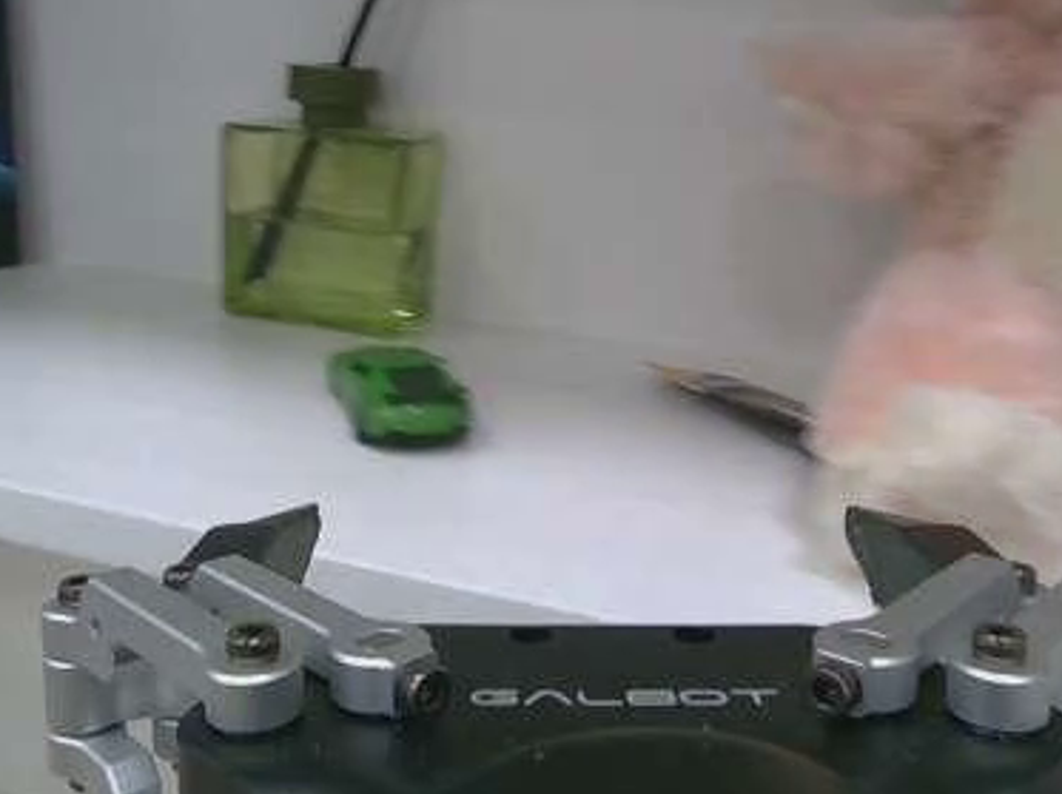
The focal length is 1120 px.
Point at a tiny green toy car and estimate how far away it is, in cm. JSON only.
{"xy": [397, 394], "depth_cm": 36.4}
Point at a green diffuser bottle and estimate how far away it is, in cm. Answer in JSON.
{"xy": [331, 223], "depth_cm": 49.5}
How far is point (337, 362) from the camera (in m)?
0.391
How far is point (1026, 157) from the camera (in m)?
0.342
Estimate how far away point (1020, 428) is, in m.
0.255
